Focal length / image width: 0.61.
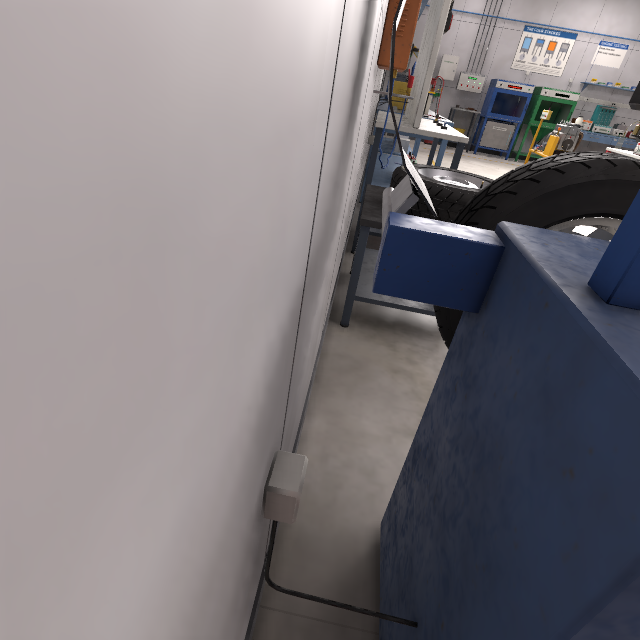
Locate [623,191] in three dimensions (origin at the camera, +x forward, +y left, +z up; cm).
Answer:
(75.4, -57.1, 24.2)

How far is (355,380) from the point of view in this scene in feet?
5.404

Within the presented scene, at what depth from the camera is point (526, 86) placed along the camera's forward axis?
8472 mm

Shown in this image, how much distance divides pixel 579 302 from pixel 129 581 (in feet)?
1.470

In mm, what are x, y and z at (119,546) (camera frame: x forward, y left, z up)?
(125, 62, -70)

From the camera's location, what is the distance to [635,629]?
11.91 inches

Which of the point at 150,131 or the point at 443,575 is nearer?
the point at 150,131

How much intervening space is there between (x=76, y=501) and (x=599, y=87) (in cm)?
1191.8

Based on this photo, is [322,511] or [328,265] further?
[322,511]

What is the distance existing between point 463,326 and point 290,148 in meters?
0.563

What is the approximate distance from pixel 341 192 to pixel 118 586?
3.072 ft

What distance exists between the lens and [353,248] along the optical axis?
2.821 meters

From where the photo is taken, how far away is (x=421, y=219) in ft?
2.197

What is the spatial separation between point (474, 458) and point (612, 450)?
0.273 metres

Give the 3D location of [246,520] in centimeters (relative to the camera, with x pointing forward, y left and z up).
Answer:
(42.5, 7.8, -21.3)

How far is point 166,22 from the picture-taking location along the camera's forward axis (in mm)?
93

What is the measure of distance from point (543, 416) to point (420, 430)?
1.621 ft

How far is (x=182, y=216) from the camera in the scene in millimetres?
122

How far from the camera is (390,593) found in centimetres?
86.1

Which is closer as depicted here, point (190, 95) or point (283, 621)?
point (190, 95)

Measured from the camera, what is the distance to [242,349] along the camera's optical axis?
0.789ft

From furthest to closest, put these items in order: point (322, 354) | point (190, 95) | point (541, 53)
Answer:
point (541, 53) > point (322, 354) > point (190, 95)

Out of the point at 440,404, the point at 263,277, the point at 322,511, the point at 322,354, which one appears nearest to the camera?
the point at 263,277
